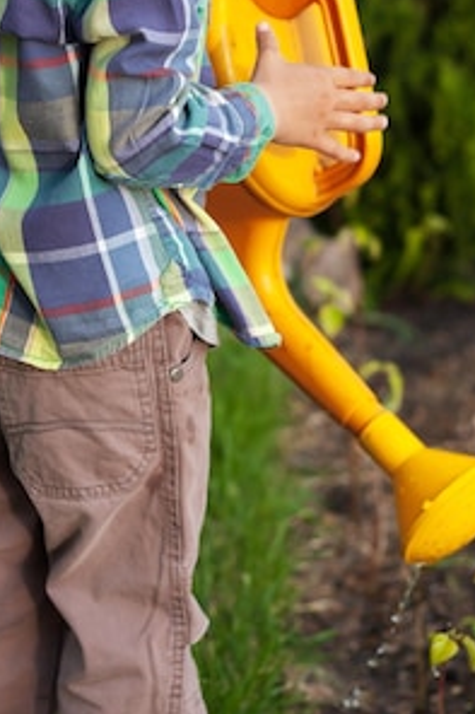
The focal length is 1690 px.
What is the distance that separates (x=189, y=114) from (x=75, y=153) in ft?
0.42

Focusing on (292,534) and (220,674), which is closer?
(220,674)

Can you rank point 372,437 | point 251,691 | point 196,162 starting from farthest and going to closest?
point 251,691 > point 372,437 > point 196,162

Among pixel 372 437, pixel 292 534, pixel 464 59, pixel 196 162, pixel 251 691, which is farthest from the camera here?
pixel 464 59

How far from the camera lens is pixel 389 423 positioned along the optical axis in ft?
6.07

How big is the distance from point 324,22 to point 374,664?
114cm

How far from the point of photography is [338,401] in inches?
73.4

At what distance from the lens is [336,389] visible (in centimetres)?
186

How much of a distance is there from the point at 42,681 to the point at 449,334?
6.51ft

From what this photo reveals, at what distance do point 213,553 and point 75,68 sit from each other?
1254 mm

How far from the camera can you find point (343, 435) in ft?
10.8

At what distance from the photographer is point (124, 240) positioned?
1.60 meters

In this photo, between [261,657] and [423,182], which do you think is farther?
[423,182]

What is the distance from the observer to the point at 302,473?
10.2 ft

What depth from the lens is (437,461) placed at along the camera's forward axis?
1.82 meters

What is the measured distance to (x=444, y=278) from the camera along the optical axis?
3895mm

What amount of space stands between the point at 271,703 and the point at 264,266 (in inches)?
29.0

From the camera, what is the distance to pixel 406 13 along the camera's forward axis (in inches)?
146

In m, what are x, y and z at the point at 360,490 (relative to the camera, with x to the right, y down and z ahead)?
(0.22, 0.24, 3.03)

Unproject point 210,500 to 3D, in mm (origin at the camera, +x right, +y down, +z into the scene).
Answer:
(-43, 233, 2785)

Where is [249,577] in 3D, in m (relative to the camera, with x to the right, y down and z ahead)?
(0.02, 0.33, 2.54)

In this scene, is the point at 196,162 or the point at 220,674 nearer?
the point at 196,162

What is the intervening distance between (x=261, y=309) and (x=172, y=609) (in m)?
0.32
